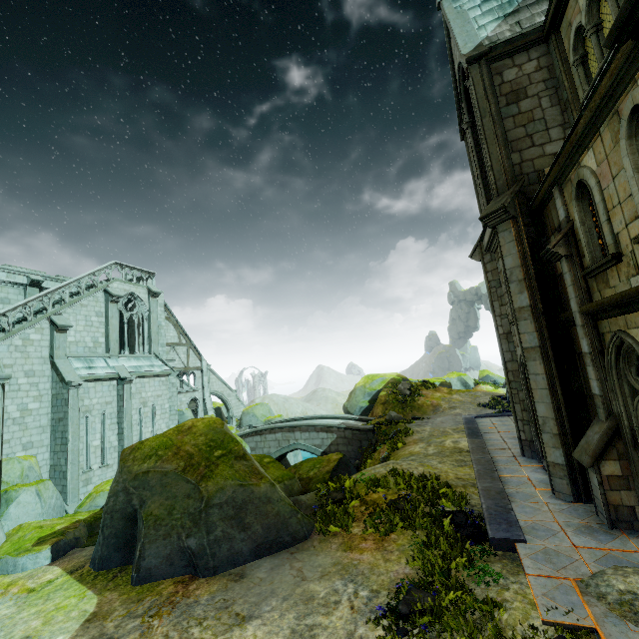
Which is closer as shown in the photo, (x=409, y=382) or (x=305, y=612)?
(x=305, y=612)

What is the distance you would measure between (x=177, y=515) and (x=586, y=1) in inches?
673

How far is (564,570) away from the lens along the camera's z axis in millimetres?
5918

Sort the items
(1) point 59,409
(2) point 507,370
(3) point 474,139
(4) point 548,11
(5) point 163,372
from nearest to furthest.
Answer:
(4) point 548,11, (2) point 507,370, (3) point 474,139, (1) point 59,409, (5) point 163,372

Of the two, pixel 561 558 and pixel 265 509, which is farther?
pixel 265 509

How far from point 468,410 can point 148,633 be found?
72.9ft

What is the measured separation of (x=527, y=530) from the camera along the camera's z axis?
24.2ft

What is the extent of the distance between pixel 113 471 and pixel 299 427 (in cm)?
1196

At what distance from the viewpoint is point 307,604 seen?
646 cm

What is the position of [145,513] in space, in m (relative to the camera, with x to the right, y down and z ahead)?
(-4.74, 5.28, 8.69)

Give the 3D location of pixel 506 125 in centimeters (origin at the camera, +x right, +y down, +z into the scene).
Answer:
(617, -640, 1052)

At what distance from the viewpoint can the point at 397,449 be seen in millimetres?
17359

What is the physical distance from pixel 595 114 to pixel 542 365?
242 inches

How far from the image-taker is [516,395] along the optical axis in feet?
41.2

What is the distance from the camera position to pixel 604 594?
522 centimetres

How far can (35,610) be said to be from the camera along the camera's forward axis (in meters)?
7.29

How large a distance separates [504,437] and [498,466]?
4369 mm

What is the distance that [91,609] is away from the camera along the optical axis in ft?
23.3

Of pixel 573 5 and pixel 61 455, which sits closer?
pixel 573 5

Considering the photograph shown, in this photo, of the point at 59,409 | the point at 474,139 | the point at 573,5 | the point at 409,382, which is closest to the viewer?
the point at 573,5

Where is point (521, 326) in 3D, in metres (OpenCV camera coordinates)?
(6.07, 0.22, 9.59)

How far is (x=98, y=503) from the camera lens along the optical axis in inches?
525

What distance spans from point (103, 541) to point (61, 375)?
1207 centimetres
